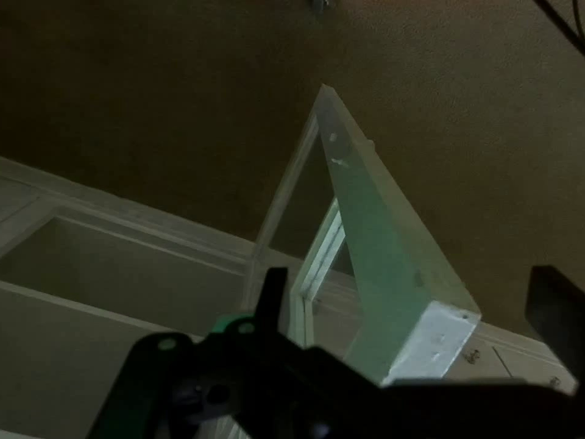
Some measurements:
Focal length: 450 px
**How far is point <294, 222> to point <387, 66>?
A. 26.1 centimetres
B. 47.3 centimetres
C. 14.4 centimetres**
B. 47.3 centimetres

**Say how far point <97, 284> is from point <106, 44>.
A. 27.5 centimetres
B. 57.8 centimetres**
B. 57.8 centimetres

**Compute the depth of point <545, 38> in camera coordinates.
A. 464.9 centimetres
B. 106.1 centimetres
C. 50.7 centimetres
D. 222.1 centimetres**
B. 106.1 centimetres

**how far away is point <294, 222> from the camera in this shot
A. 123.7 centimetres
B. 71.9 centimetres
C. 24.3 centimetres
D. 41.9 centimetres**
A. 123.7 centimetres

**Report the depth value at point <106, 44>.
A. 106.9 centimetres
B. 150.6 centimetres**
A. 106.9 centimetres

